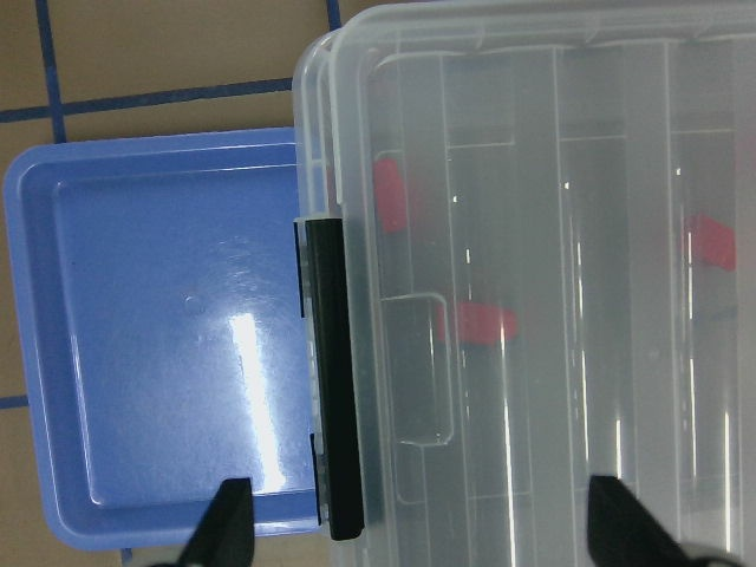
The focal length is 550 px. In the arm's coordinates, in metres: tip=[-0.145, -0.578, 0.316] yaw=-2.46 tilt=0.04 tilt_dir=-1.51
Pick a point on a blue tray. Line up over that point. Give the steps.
Blue tray: at (163, 343)
Going straight down, the gripper lands at: (386, 327)
Error right in the image ≈ -0.191 m
Error up in the image ≈ -0.010 m
Image right, in the arm's axes = (cos(yaw), sin(yaw)) = (cos(-2.46), sin(-2.46)) = (-0.777, -0.630)
Image up, in the arm's axes = (-sin(yaw), cos(yaw)) = (0.630, -0.777)
Move = error right × image right + error up × image up = -0.191 × (-0.777, -0.630) + (-0.010) × (0.630, -0.777) = (0.142, 0.128) m
Target = tip + move = (-0.145, -0.578) + (0.142, 0.128) = (-0.003, -0.450) m
Distance to move = √(0.142² + 0.128²) = 0.191 m
Lined up before moving (within 0.02 m)? 0.191 ≥ 0.02, so no
